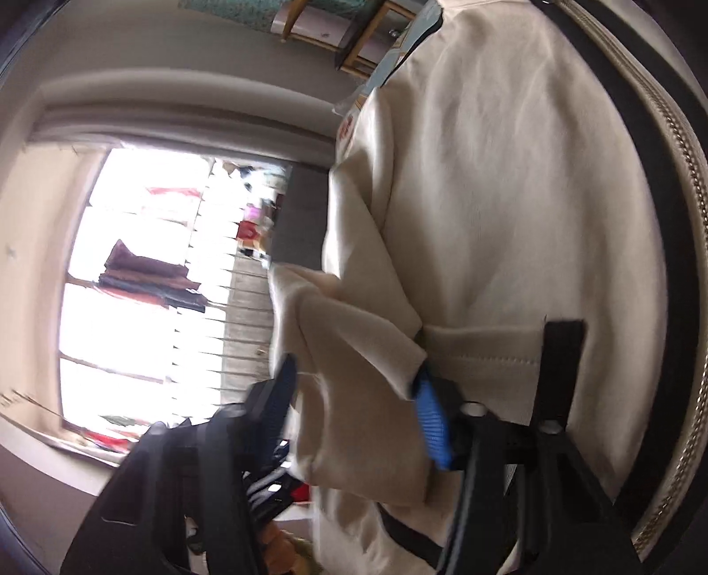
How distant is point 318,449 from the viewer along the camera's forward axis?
13.2 cm

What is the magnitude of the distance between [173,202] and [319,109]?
4.532ft

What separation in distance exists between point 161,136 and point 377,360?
1.656m

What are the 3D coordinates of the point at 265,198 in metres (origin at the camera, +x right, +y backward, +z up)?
(-0.452, -1.343, 0.500)

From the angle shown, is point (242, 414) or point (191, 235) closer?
point (242, 414)

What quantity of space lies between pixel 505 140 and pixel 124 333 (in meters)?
2.700

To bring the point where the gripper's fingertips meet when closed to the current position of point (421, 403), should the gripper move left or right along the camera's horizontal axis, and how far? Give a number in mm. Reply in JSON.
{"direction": "right", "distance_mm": 28}

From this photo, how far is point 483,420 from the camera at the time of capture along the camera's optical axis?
0.072 meters

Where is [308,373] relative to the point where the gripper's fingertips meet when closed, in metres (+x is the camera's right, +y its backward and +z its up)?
(-0.024, -0.012, -0.007)

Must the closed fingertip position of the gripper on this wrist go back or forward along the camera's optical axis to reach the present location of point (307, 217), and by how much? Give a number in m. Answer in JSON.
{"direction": "forward", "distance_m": 1.233}

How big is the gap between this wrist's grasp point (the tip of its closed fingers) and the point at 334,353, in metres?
0.013

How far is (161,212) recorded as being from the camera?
1927 millimetres

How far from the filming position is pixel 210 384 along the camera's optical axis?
84.09 inches

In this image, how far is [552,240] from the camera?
71mm

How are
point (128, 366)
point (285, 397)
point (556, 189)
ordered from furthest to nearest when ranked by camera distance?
point (128, 366), point (285, 397), point (556, 189)

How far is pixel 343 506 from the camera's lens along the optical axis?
16.0 cm

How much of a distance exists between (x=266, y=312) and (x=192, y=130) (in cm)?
167.6

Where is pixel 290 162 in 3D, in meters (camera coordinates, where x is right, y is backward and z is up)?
(-0.323, -1.323, 0.701)

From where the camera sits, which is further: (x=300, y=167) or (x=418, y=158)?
(x=300, y=167)

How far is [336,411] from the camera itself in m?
0.135

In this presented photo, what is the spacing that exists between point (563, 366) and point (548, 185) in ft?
0.197

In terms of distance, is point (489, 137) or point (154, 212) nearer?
point (489, 137)

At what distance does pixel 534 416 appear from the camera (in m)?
0.072

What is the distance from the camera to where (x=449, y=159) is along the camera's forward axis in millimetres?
132

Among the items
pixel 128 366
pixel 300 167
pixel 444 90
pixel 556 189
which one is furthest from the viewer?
pixel 128 366

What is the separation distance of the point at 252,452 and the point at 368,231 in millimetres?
148

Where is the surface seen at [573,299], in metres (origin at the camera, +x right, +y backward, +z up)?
(0.070, -0.064, -0.002)
